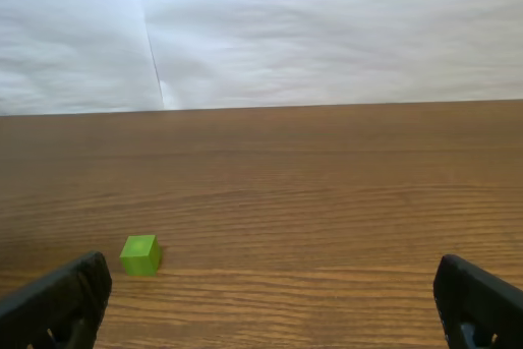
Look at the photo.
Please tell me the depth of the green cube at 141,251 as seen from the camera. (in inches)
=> 12.2 inches
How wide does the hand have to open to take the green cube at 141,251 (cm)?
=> 3.7 centimeters
